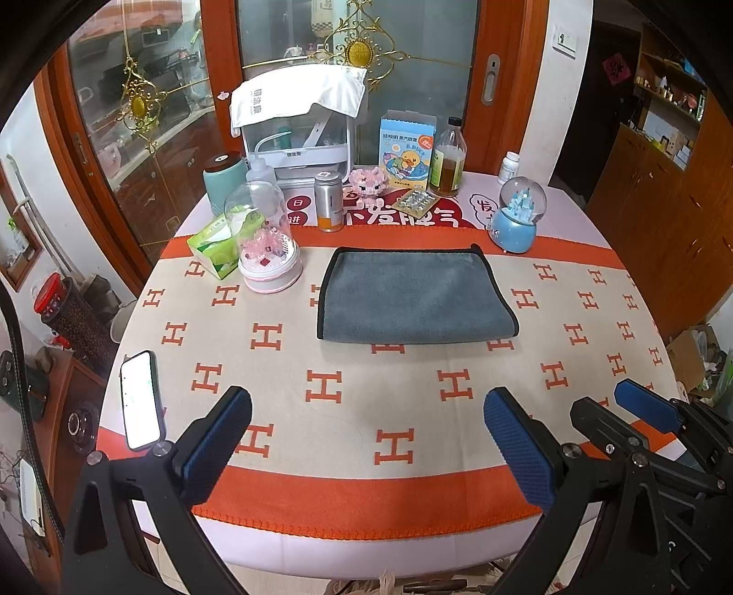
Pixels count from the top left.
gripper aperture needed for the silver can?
Approx. 51 mm

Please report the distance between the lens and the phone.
Approx. 334 mm

